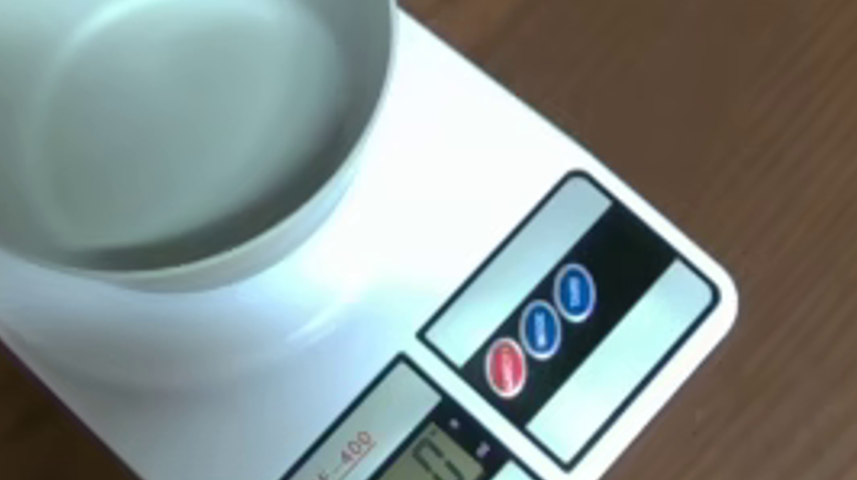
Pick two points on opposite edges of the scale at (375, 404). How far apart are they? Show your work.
Physical span ≈ 15.1 cm
Edges: (143, 476), (497, 83)
Span in the image = √((497 - 143)² + (476 - 83)²) = 529 px
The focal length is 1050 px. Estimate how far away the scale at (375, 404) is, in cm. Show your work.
Depth = focal length × physical span / span in the image = 1050 × 15.1 / 529 = 30.0 cm
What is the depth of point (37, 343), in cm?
28.2
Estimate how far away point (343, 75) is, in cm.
28.0
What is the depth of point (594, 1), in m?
0.334
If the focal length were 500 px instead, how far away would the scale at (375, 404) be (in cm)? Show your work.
Depth = focal length × physical span / span in the image = 500 × 15.1 / 529 = 14.3 cm
